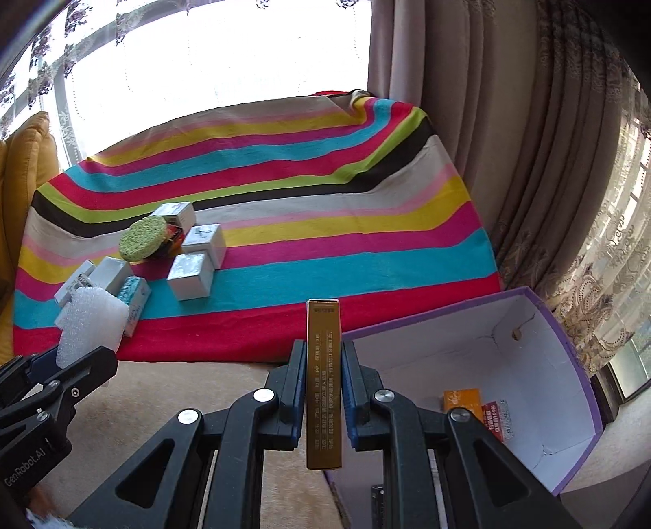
As the crow flies, the slim gold box located at (324,383) to the red-and-white packet located at (496,419) is 27.1 centimetres.
As the crow flies, the spot at pixel (315,217) to the spot at pixel (141,106) is 65.9 centimetres.
As the crow flies, the spot at pixel (313,285) to the spot at pixel (377,141) is 36.0 centimetres.
